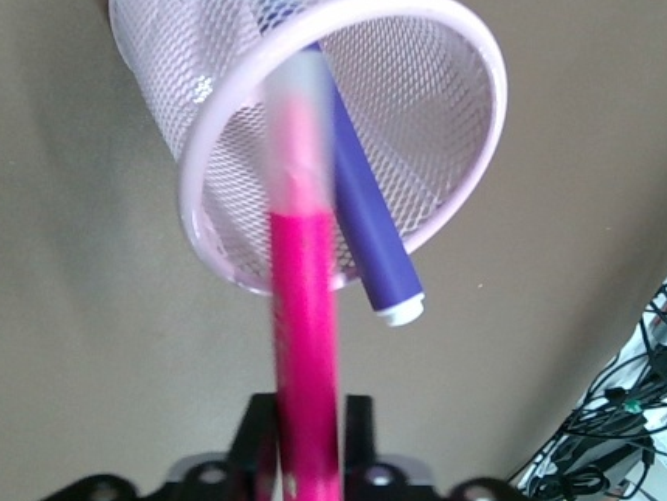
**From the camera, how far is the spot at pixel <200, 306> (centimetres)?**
Approximately 31.3 cm.

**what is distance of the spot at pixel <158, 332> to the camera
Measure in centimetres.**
Approximately 31.2 cm.

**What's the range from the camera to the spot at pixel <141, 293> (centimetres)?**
Approximately 28.6 cm.

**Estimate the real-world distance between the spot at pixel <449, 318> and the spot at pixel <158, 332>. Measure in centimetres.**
Approximately 22.9 cm.

